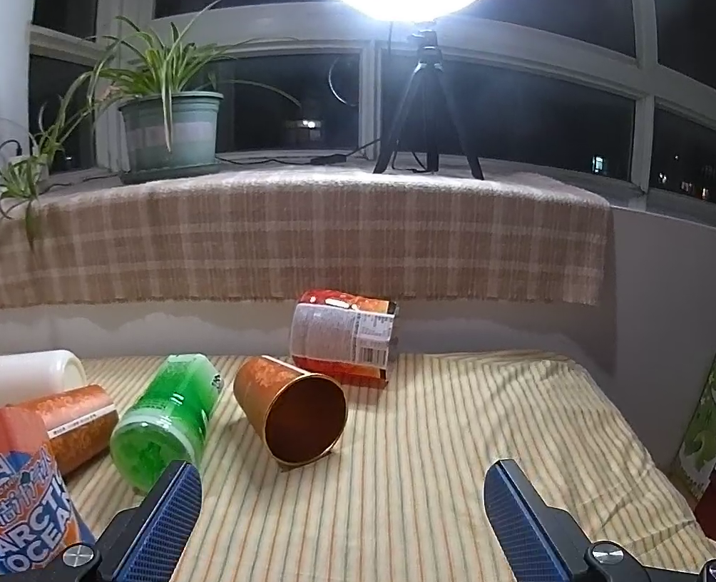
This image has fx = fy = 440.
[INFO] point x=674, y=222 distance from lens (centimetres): 46.3
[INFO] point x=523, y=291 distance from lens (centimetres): 48.2
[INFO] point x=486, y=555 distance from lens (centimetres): 22.5
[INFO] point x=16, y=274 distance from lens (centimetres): 44.5
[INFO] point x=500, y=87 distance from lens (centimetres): 113.6
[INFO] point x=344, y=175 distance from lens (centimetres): 46.6
